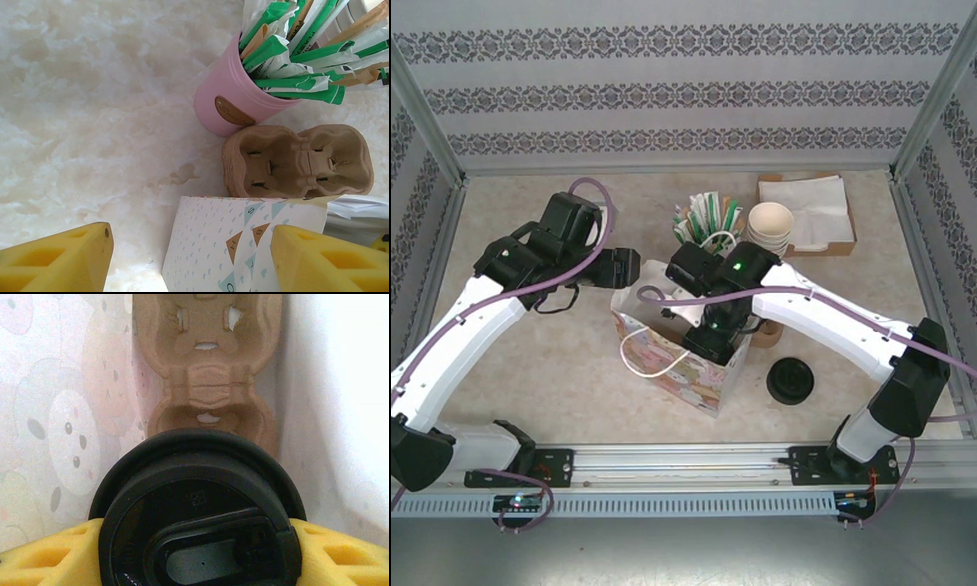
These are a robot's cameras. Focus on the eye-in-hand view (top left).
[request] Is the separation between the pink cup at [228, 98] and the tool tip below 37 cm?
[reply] yes
